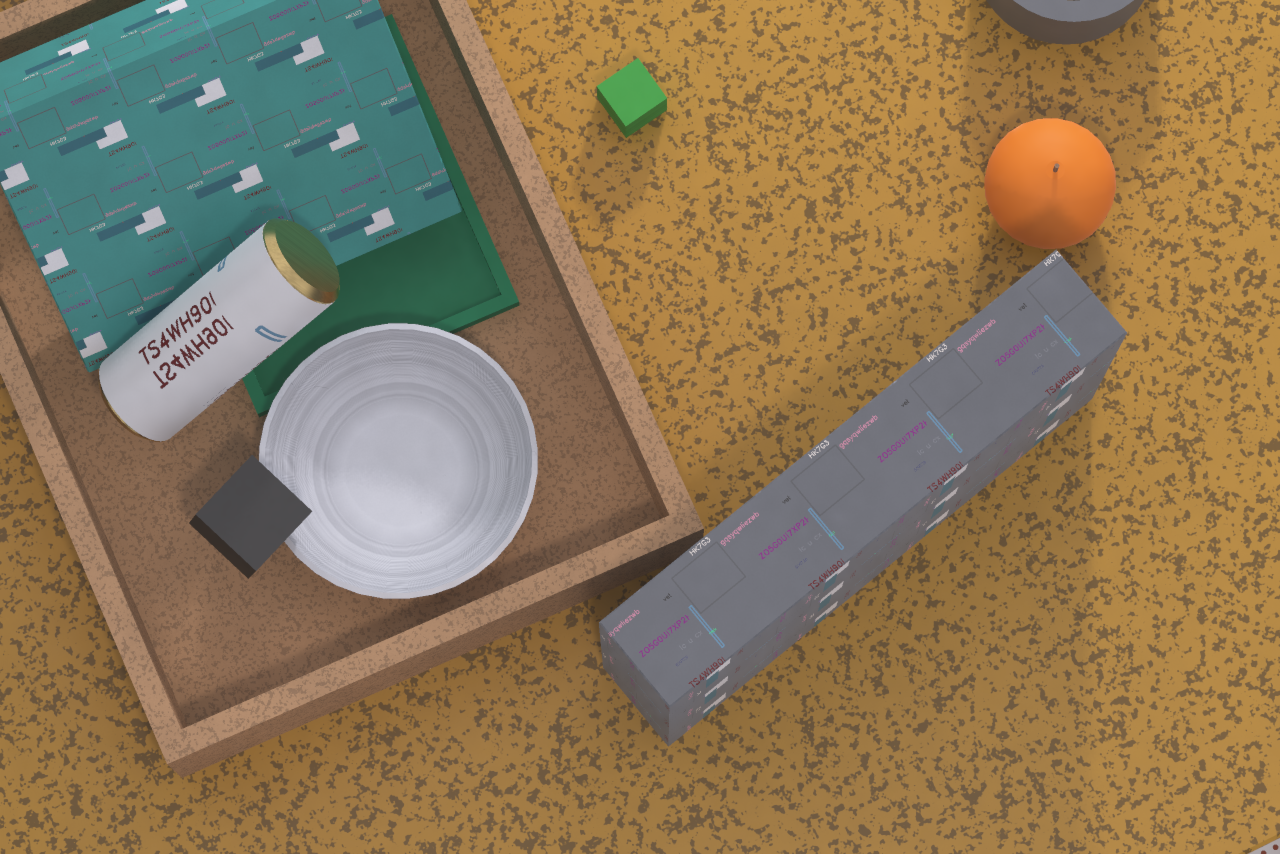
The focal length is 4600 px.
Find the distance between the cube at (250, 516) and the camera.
7.7 ft
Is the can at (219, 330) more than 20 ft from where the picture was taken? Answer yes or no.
No
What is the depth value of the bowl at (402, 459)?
8.0 ft
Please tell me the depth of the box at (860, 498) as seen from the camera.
7.4 ft
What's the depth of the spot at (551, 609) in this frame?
7.9 ft
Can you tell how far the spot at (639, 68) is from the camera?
8.1 ft
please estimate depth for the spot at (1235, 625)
8.0 ft
